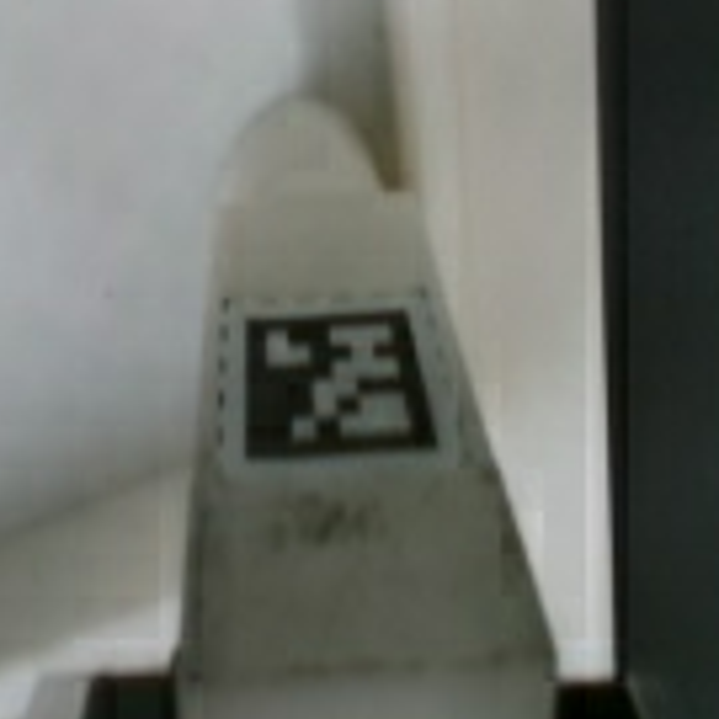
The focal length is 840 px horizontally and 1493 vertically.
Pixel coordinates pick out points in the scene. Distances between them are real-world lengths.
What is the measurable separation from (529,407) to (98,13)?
0.082 meters

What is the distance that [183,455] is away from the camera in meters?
0.162

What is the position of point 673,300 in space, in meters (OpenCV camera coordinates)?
(0.062, -0.007, 0.173)

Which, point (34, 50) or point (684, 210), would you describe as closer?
point (34, 50)

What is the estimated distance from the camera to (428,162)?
12.8 centimetres

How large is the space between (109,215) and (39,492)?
0.035 metres

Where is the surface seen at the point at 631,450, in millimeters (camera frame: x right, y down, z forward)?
(56, 10, 179)

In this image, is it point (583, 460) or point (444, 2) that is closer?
point (444, 2)

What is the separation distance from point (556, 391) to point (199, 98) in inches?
2.65

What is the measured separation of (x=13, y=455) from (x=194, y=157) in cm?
4.8

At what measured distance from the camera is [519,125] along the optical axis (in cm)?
12.9

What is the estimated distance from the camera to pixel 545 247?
13.4 cm

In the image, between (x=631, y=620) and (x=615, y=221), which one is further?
(x=631, y=620)

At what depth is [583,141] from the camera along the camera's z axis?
0.130m

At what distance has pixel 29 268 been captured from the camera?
0.149m

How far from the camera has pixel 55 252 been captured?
149 mm

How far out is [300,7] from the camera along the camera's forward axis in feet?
0.479
